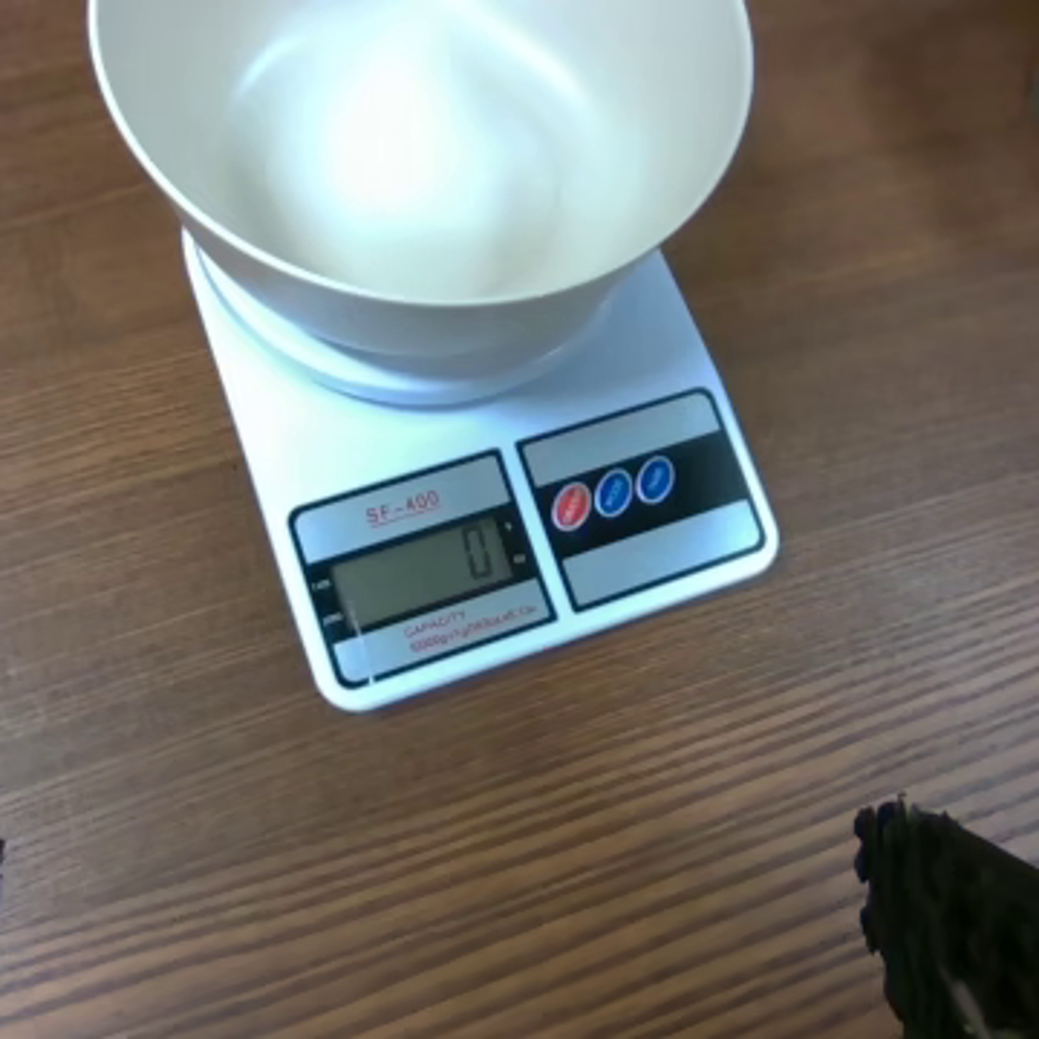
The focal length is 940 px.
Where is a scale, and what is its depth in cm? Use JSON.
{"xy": [503, 509], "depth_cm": 28.5}
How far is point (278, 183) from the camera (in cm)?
28.2
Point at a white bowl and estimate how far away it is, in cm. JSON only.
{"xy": [428, 160], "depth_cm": 29.4}
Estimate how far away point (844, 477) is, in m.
0.324
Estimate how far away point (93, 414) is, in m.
0.303
